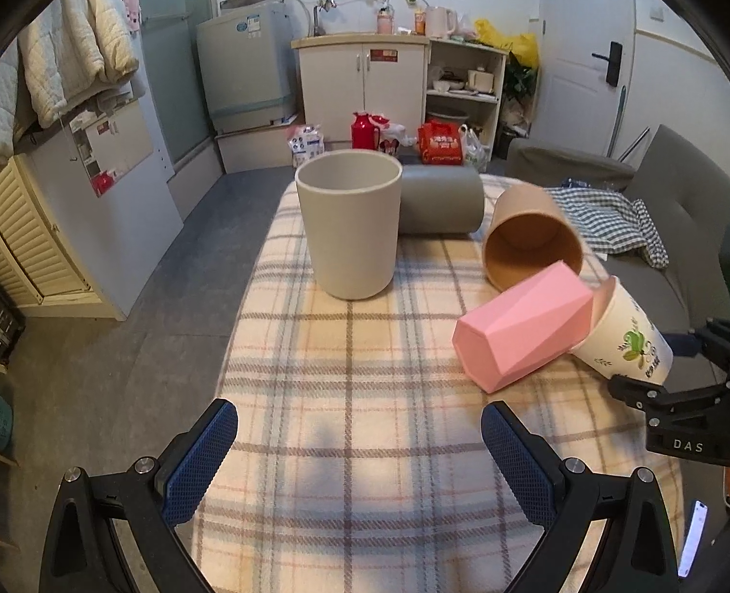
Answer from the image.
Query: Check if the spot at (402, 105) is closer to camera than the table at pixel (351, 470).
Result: No
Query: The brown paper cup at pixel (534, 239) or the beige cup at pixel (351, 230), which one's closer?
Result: Pretty sure it's the beige cup.
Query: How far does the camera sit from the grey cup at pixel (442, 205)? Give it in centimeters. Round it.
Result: Close to 26 centimeters.
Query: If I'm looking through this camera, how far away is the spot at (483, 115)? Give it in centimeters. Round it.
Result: The camera is 163 centimeters from the spot at (483, 115).
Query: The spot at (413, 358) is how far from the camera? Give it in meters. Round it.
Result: Looks like 0.21 meters.
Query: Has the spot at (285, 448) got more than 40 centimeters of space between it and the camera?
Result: No
